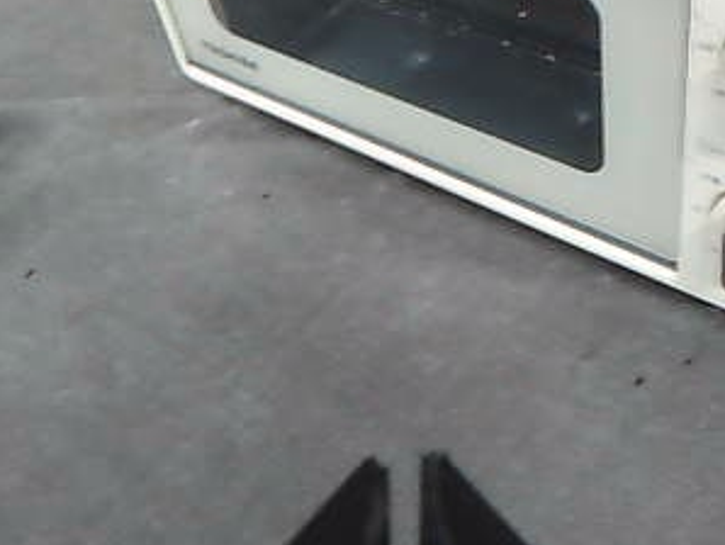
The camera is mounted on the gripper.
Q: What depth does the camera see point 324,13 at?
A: 53.0 centimeters
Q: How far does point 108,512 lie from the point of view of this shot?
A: 45.2 centimeters
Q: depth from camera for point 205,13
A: 55.4 centimeters
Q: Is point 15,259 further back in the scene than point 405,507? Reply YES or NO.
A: YES
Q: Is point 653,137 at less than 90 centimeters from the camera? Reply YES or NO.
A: YES
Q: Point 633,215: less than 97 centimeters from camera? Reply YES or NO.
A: YES
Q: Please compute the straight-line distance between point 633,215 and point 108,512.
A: 24.3 centimeters
